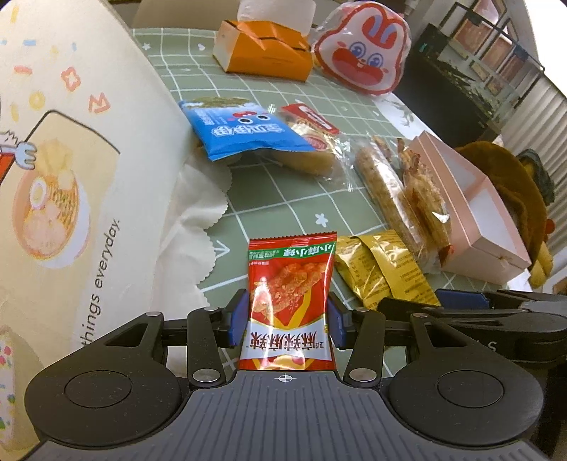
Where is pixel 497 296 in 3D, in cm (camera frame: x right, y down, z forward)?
(18.8, 5.4, 17.3)

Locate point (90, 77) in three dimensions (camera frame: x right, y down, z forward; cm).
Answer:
(-9.7, -7.9, 8.8)

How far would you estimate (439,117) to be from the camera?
5.775ft

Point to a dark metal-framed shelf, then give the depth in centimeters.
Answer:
(471,71), 150.2 centimeters

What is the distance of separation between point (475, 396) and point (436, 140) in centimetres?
40.9

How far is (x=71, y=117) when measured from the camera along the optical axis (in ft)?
0.264

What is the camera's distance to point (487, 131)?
1.488 meters

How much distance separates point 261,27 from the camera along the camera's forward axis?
0.318m

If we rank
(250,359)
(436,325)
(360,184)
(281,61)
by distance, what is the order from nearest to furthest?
(436,325) < (250,359) < (360,184) < (281,61)

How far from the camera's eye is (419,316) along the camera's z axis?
0.091 m

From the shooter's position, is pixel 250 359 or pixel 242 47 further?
pixel 242 47

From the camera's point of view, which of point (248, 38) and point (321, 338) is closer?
point (321, 338)

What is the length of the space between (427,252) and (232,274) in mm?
185

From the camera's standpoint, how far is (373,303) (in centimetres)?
19.3

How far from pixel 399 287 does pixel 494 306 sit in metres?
0.098

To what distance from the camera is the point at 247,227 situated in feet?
0.673

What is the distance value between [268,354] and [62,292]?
0.103 meters

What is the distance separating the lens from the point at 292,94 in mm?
371
